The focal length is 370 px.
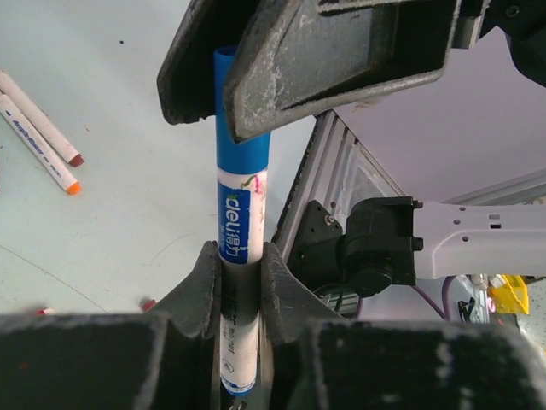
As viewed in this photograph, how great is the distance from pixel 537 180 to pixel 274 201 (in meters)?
0.462

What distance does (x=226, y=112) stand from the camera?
0.250ft

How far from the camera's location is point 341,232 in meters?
0.524

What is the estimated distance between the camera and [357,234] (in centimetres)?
37.1

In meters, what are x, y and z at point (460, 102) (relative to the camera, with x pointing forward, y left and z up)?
(0.591, -0.293, 0.160)

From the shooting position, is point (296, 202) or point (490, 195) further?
point (490, 195)

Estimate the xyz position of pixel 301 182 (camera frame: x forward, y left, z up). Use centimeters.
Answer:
(52.5, -4.0, 3.2)

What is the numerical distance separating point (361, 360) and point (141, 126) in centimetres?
37.3

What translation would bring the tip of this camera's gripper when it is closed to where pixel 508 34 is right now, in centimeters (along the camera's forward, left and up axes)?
(2.7, -12.1, 9.7)

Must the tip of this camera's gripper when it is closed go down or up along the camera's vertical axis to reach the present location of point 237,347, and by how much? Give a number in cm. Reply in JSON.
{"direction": "down", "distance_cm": 3.6}

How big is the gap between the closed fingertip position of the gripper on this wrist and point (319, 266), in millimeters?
282

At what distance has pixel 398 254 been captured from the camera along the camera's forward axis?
0.341m

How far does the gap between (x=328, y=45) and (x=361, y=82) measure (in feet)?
0.061

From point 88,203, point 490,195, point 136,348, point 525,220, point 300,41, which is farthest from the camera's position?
point 490,195

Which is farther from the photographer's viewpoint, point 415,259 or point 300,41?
point 415,259

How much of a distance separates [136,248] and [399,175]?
542 mm

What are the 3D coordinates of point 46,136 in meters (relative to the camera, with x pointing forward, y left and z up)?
(0.292, 0.188, 0.057)

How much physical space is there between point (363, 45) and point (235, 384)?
133 millimetres

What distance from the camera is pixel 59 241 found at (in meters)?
0.276

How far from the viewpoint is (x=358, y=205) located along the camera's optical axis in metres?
0.398

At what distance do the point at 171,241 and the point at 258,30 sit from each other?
0.970 feet

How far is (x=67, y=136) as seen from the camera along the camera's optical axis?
0.309 metres

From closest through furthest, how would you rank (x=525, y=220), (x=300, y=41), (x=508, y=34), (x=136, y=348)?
(x=136, y=348)
(x=300, y=41)
(x=508, y=34)
(x=525, y=220)

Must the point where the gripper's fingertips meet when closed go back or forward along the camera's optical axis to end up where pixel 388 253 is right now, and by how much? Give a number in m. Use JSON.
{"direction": "forward", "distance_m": 0.196}

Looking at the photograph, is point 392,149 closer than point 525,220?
No

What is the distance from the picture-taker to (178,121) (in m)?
0.089

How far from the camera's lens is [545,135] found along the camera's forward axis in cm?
58.6
